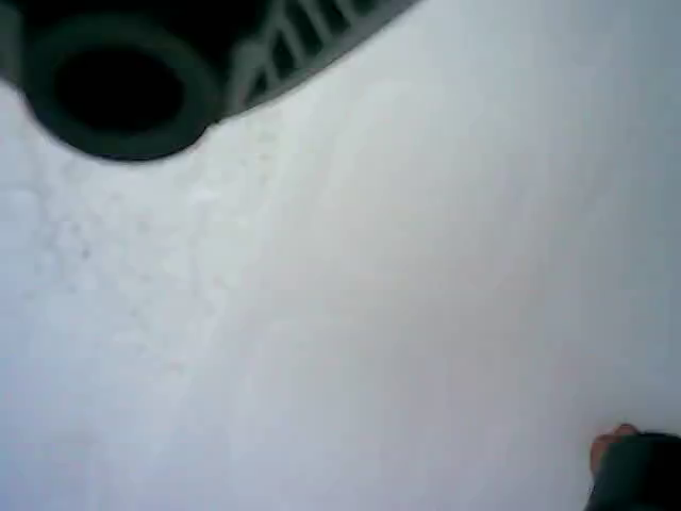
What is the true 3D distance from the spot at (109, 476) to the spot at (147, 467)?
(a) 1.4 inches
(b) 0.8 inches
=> (b)
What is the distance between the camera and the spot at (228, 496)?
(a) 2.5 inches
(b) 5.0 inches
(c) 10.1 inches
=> (c)
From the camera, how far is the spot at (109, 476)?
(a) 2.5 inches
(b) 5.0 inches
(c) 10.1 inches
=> (c)
